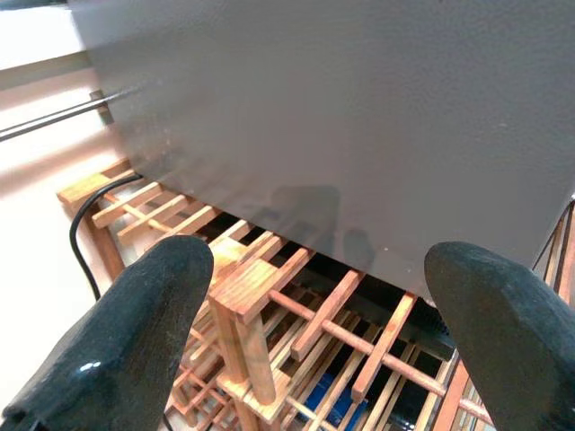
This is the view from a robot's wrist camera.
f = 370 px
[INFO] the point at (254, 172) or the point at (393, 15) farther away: the point at (254, 172)
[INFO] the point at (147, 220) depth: 364 mm
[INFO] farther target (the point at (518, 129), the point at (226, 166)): the point at (226, 166)
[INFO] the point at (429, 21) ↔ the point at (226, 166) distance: 201 mm
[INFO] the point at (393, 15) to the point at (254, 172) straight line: 162 mm
